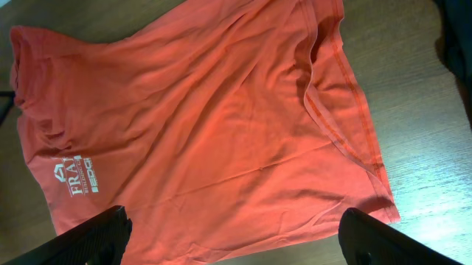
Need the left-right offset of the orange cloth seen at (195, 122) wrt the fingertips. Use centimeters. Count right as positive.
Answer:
-6.7
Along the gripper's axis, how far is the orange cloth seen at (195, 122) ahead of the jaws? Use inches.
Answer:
12.1
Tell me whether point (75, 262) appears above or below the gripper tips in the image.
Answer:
below
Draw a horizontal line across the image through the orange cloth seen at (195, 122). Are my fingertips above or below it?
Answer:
below
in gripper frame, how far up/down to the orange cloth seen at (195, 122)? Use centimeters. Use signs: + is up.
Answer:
-8.5
